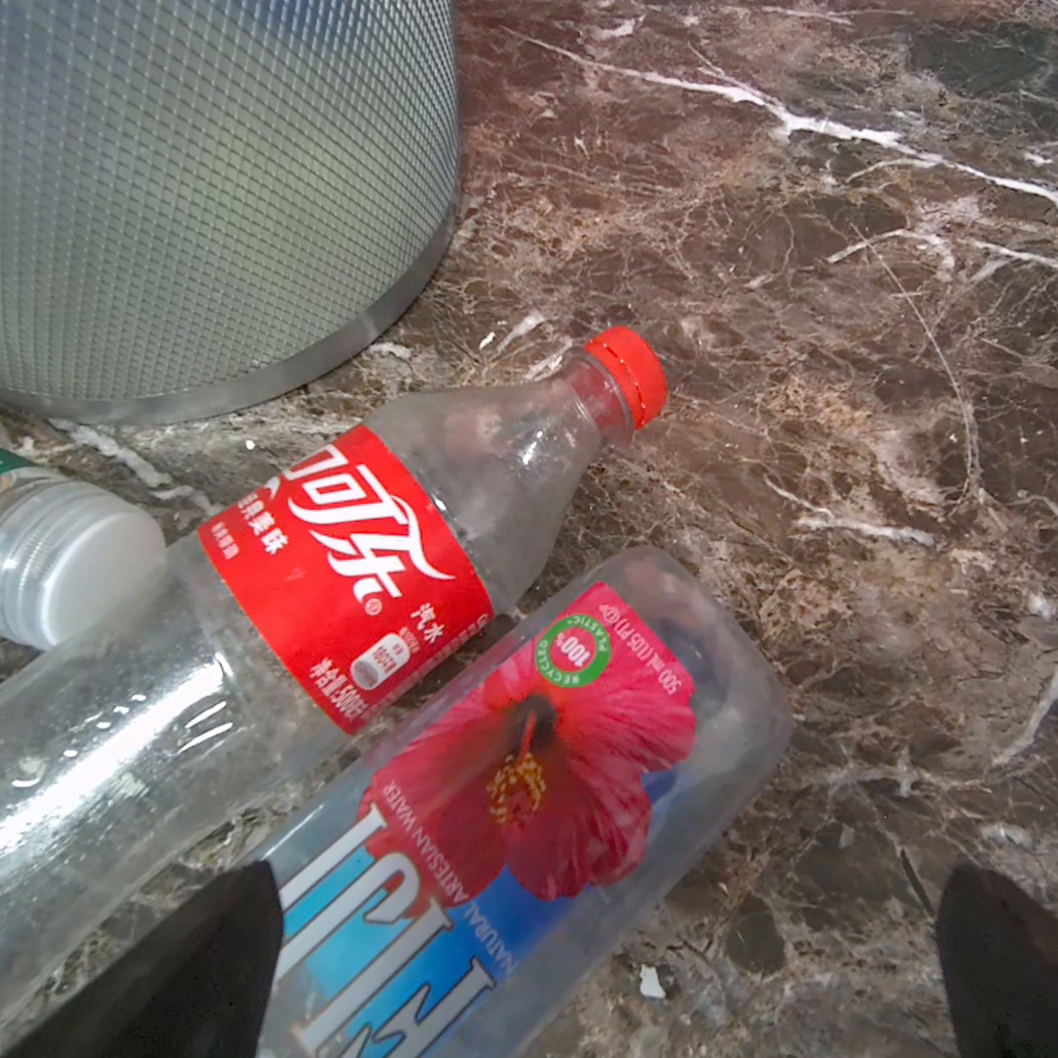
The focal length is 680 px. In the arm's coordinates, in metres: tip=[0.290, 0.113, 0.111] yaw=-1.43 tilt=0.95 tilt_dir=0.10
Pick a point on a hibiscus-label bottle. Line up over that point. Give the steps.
Hibiscus-label bottle: pixel (507, 833)
Going straight down, the gripper lands at: (584, 907)
Error right in the picture ≈ -0.016 m
Error up in the picture ≈ 0.011 m
Picture right, in the arm's axes = (cos(yaw), sin(yaw)) = (cos(-1.43), sin(-1.43)) = (0.140, -0.990)
Picture up, in the arm's axes = (-sin(yaw), cos(yaw)) = (0.990, 0.140)
Move = error right × picture right + error up × picture up = -0.016 × (0.140, -0.990) + 0.011 × (0.990, 0.140) = (0.009, 0.017) m
Goal = tip + move = (0.290, 0.113) + (0.009, 0.017) = (0.299, 0.130) m
Distance to move = √(0.009² + 0.017²) = 0.019 m
Lined up before the move (within 0.02 m)? 0.019 < 0.02, so yes
